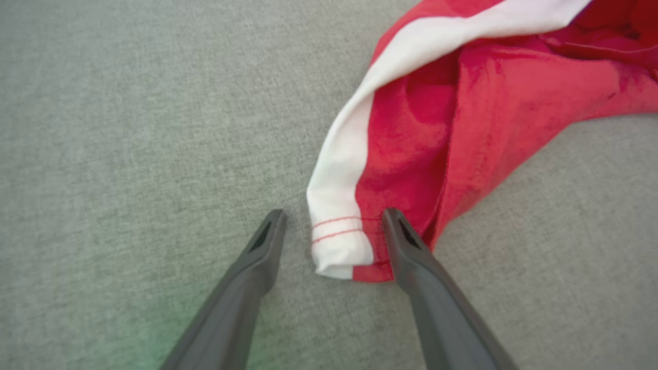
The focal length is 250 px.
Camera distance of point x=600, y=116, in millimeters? about 132 millimeters
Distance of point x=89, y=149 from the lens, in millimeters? about 92 millimeters
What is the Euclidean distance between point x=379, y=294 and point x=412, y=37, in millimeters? about 97 millimeters
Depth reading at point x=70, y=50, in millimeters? about 113 millimeters
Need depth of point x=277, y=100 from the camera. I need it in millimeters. about 110 millimeters
